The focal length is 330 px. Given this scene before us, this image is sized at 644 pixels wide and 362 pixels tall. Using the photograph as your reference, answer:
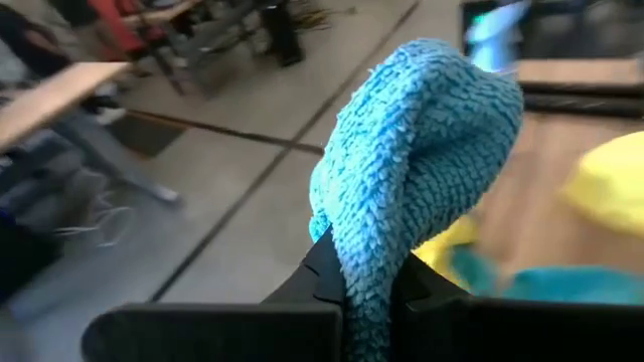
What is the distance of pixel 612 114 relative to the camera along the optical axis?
54.2 centimetres

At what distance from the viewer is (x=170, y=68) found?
340.9cm

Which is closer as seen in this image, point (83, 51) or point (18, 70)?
point (18, 70)

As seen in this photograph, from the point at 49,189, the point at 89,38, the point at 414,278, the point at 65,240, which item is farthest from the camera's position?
the point at 89,38

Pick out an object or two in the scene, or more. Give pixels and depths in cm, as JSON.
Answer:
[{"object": "fuzzy cloth", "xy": [413, 191], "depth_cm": 8.9}]

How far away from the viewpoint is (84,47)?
10.274 ft

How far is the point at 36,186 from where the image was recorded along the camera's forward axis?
256.5cm

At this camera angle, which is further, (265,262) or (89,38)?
(89,38)

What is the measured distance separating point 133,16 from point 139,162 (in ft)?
4.441

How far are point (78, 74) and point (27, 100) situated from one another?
32.5cm

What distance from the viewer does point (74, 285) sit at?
1.981m

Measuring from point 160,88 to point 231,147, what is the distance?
2.104 metres

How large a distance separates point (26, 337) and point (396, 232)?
254.6 cm

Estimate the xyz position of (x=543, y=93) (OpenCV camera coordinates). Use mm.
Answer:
(420, -174, 618)

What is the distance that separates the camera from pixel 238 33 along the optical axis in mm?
3748

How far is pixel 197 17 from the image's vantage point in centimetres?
331.0

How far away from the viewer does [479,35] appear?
16.52 inches

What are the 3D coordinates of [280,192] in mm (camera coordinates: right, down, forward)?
(-269, 52, 1999)
